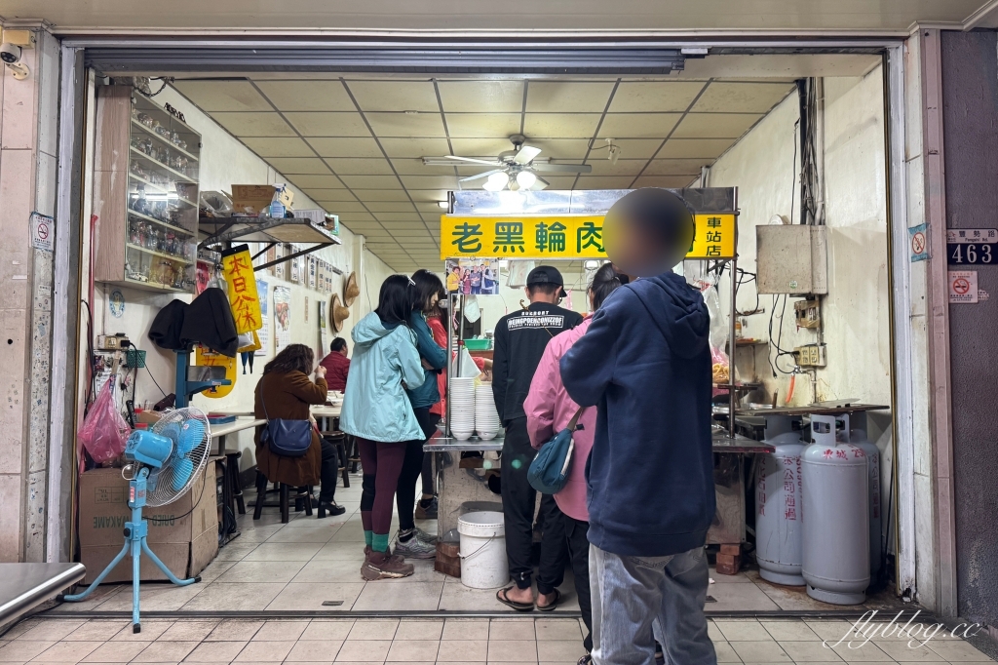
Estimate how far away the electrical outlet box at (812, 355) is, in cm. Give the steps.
Edge pixels: (793, 354), (826, 354)
Actual span ≈ 22.5 cm
Apparent span = 826 - 793 = 33 px
Focal length ≈ 620 px
Depth = focal length * actual span / apparent span = 620 * 22.5 / 33 = 422.7 cm
